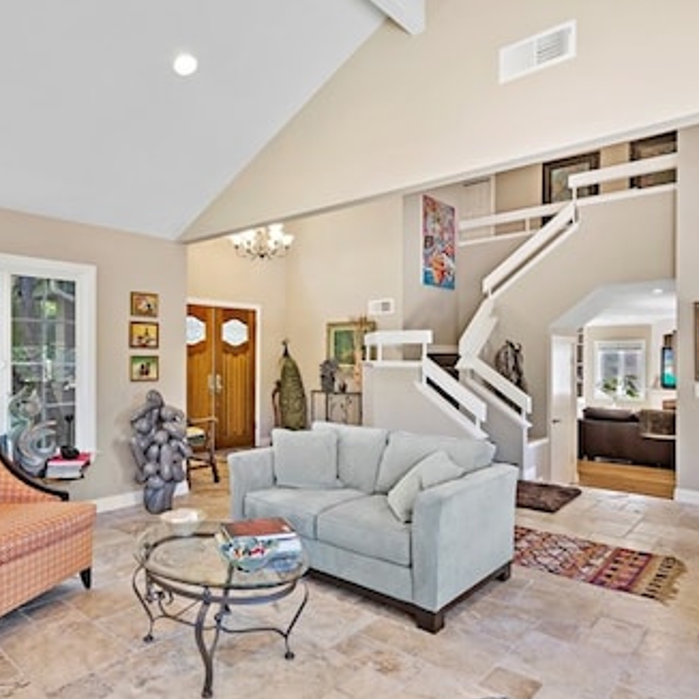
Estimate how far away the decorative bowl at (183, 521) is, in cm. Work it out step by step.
Edges: (160, 523), (202, 518)
Actual size ≈ 23.2 cm
Size in the image = √((202 - 160)² + (523 - 518)²) = 42 px
Focal length ≈ 550 px
Depth = focal length · actual size / size in the image = 550 · 23.2 / 42 = 303.8 cm
